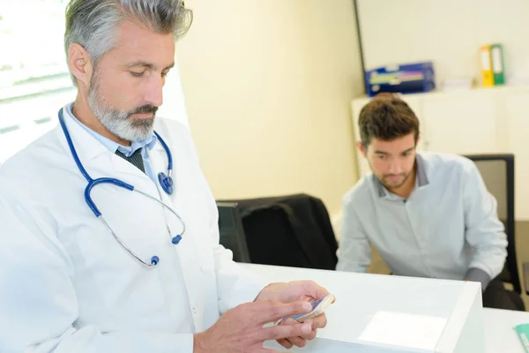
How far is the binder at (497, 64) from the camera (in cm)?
406.2
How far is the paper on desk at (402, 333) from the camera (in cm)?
107.8
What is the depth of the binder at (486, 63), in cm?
409.0
